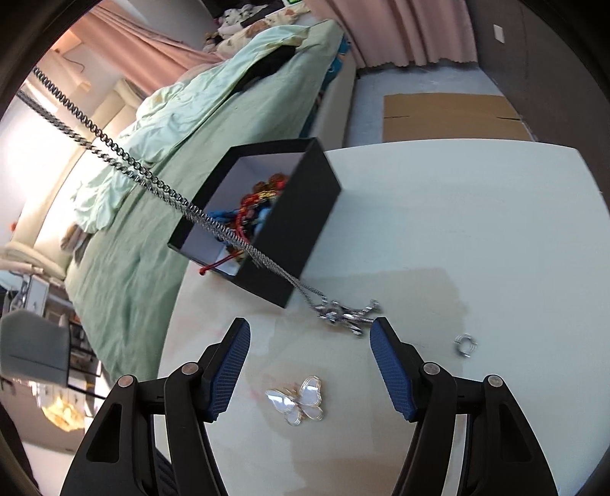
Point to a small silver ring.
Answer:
(466,345)

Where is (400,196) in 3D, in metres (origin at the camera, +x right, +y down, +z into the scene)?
(0.072, -0.051, 0.169)

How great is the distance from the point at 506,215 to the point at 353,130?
973 mm

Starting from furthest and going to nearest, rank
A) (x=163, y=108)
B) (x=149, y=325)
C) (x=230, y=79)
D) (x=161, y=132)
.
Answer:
(x=163, y=108)
(x=161, y=132)
(x=230, y=79)
(x=149, y=325)

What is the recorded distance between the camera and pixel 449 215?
0.144 m

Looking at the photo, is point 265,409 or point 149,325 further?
point 149,325

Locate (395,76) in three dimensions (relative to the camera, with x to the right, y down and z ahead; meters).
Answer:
(0.529, -1.122, 1.012)

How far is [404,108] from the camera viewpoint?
852mm

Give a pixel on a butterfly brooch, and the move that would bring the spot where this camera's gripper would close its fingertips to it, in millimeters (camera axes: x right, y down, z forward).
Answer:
[299,400], offset (-7, 55, 7)

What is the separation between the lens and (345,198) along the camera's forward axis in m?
0.191

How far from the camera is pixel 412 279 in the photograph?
140 mm

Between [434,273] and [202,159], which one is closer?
[434,273]

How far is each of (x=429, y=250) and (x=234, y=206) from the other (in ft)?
0.595

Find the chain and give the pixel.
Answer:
(126, 167)

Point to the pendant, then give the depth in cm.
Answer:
[349,315], 14.9 cm

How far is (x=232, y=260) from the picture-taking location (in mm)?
210

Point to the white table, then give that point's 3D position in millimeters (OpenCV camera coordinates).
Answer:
(457, 228), at (104, -24, 138)

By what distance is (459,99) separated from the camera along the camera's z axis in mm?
736

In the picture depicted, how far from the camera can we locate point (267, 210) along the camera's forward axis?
17.3 centimetres

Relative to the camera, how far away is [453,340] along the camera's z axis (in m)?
0.113

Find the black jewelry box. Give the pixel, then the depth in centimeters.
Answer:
[305, 213], 16.3 centimeters

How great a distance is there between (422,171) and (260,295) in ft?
0.528

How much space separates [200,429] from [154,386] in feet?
0.100
